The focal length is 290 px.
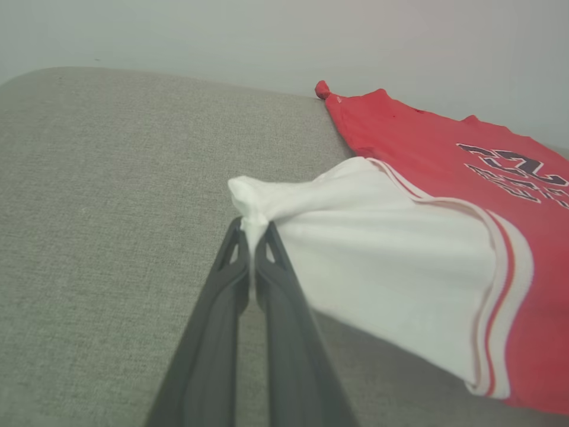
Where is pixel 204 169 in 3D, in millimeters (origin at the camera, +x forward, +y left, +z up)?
(243, 69, 37)

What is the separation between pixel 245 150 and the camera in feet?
0.888

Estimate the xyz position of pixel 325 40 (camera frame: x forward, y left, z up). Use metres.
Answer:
(0.490, -0.070, 0.297)

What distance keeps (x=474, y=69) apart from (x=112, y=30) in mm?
649

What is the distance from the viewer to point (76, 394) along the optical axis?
13.3 centimetres

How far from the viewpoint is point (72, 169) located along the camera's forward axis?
22.0 cm

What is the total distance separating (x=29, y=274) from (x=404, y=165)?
0.314 metres

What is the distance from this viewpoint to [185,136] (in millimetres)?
272

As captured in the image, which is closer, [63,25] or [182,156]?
[182,156]

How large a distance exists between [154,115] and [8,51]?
49.2 centimetres

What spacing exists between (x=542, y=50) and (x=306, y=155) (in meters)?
0.530

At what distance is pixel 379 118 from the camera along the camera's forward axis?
373 mm

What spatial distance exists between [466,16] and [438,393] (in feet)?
1.814

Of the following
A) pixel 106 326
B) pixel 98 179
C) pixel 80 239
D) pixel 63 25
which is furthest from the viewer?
pixel 63 25

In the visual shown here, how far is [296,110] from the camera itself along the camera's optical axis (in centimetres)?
35.0

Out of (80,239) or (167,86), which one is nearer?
(80,239)

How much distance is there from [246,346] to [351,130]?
9.86 inches

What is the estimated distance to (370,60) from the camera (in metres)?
0.514

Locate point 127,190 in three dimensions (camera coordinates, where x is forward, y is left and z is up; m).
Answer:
(0.215, 0.121, 0.018)

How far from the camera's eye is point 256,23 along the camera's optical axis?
1.533ft

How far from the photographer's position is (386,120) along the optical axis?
1.227ft

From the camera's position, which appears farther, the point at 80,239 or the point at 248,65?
the point at 248,65

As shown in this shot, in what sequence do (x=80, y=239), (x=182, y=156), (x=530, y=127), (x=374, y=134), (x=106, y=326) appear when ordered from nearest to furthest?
(x=106, y=326)
(x=80, y=239)
(x=182, y=156)
(x=374, y=134)
(x=530, y=127)
